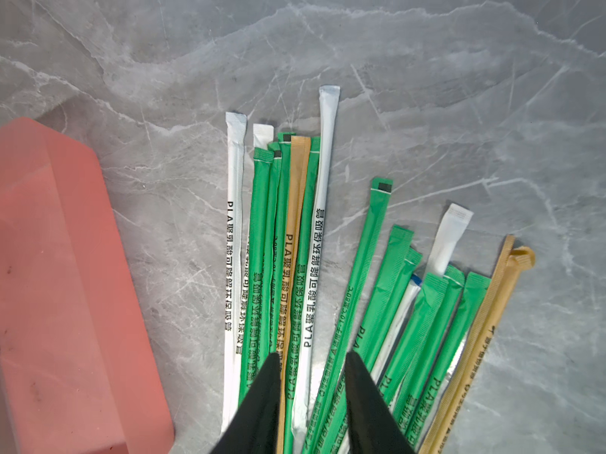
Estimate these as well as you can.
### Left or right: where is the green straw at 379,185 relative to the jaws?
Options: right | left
right

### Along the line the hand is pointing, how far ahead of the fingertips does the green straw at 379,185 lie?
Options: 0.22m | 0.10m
0.10m

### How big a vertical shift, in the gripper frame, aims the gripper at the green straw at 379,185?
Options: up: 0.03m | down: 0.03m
up: 0.03m

